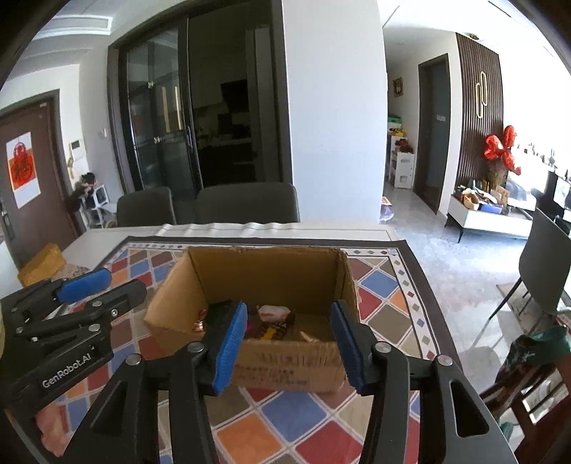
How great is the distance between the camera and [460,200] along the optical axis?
169.2 cm

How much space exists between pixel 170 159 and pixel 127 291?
1.781 m

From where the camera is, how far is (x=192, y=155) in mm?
1432

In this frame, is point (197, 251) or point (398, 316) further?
point (398, 316)

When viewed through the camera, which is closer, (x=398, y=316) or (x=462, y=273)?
(x=398, y=316)

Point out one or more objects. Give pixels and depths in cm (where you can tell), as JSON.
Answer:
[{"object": "yellow box", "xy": [43, 264]}, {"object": "chequered tablecloth", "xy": [385, 296], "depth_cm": 40.3}, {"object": "open cardboard box", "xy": [264, 271], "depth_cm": 31.9}]

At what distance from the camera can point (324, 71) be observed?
0.965 m

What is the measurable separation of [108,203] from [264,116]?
168.2 centimetres

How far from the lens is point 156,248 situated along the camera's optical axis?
613mm

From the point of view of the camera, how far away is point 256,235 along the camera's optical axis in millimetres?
644

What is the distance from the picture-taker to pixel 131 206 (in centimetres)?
84.1

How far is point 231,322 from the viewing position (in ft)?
0.309

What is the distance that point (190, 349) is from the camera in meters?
0.072

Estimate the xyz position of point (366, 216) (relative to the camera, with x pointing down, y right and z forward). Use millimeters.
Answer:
(-203, 536, 1452)

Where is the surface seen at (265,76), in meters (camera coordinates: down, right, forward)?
(-1.124, -0.154, 1.143)

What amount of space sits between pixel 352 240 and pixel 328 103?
3.116 ft

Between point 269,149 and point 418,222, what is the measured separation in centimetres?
181.6
